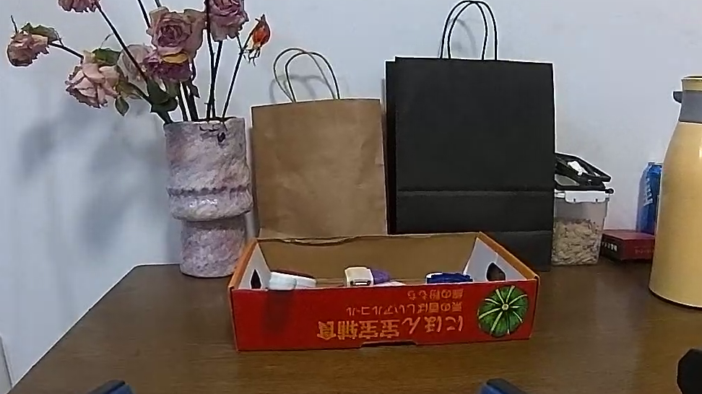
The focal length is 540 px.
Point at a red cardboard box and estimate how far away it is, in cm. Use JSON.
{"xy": [331, 315], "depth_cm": 55.2}
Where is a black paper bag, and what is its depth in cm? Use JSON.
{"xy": [468, 126], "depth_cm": 76.5}
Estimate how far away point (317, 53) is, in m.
0.848
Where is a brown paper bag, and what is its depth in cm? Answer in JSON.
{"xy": [319, 168], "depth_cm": 82.9}
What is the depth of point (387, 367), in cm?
52.0
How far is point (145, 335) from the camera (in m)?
0.618
